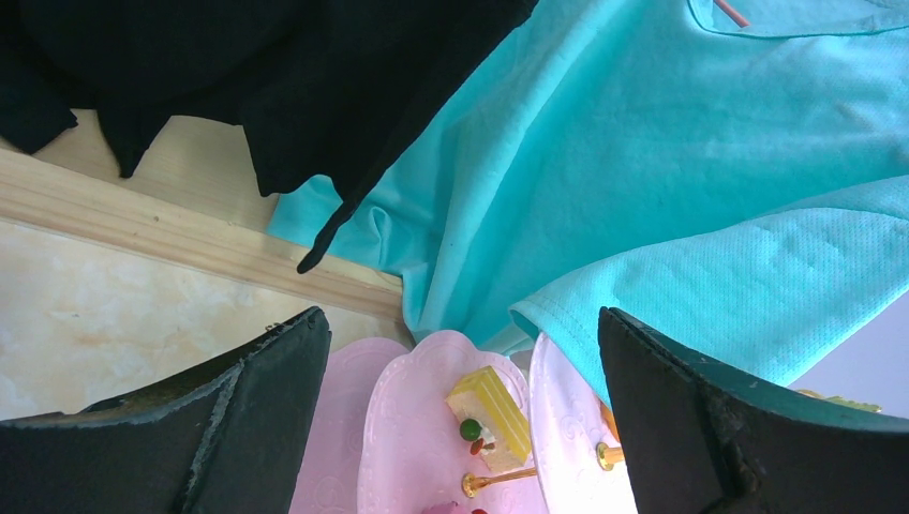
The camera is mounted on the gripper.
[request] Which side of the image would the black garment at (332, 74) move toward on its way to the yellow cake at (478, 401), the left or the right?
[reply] right
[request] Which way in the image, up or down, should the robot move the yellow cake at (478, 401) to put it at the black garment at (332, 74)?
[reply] up
